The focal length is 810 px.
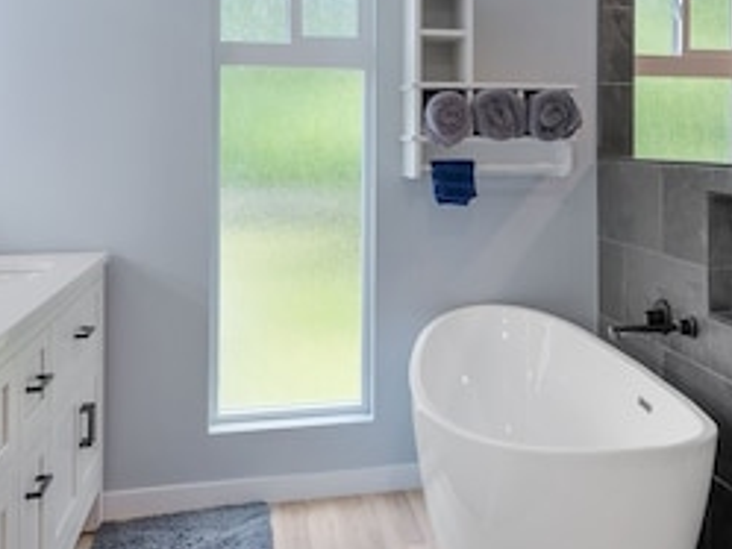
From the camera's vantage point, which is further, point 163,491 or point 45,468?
point 163,491

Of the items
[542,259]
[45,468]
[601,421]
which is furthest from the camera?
[542,259]

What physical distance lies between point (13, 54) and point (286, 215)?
42.7 inches

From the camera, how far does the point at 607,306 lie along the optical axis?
126 inches

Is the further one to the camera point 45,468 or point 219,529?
point 219,529

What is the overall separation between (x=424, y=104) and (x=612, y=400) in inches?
47.3

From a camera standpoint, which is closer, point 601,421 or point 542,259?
point 601,421

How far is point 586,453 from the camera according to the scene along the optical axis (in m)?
1.83

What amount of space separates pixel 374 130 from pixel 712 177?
127 cm

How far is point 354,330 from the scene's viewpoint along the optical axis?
3.27 meters

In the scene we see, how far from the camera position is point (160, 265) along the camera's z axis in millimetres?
3056

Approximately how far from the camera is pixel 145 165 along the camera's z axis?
2997 millimetres

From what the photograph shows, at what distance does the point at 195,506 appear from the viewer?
10.4 ft

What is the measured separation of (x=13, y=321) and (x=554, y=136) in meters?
1.81

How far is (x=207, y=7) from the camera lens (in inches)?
115

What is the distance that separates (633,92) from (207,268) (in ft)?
5.91

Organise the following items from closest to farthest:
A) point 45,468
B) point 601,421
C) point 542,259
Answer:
point 45,468 → point 601,421 → point 542,259

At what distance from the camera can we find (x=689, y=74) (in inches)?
128

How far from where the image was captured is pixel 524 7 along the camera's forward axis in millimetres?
3037

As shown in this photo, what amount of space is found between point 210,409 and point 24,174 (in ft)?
3.47

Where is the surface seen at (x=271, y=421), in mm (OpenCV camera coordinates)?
(-325, 525, 3232)

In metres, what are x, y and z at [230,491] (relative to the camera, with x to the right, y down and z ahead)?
(-0.46, 0.76, 3.19)

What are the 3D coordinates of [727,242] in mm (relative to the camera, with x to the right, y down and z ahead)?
(1134, -101, 2420)
